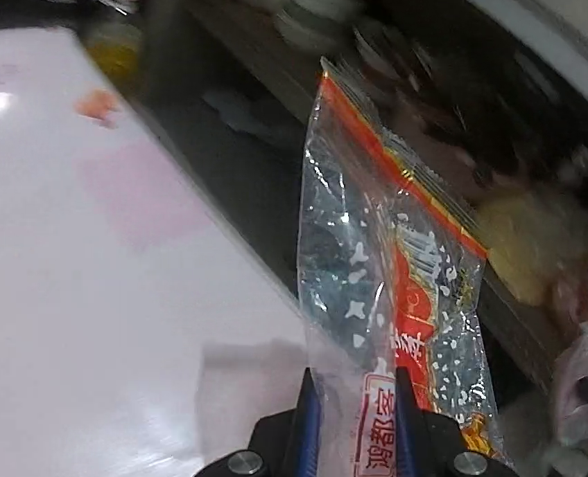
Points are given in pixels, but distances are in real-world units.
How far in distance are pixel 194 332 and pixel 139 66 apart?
101.0cm

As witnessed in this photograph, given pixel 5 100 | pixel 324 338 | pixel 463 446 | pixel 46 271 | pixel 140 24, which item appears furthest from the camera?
pixel 140 24

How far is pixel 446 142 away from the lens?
0.587 m

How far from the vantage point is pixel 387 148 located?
0.525 ft

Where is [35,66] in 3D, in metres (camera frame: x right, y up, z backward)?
(-0.259, 0.174, -0.343)

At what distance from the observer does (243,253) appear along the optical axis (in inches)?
11.82

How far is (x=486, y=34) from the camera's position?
2.652ft

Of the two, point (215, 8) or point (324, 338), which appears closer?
point (324, 338)

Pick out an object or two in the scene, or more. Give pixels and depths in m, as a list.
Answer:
- bench (3, 231): 0.232 m

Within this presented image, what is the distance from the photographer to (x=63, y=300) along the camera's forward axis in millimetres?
224

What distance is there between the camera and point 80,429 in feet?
0.599

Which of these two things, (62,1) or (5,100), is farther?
(62,1)

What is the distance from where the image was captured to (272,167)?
1.131 meters

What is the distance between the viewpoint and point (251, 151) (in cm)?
114.0

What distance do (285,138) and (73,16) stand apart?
2.283ft

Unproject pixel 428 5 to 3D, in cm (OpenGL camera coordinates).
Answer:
(31.5, 59.8, -92.8)

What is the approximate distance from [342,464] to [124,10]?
103.8 cm

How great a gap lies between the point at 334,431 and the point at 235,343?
0.138 m
